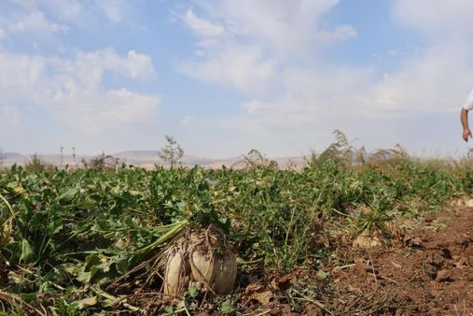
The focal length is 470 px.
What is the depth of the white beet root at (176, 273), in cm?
266.2
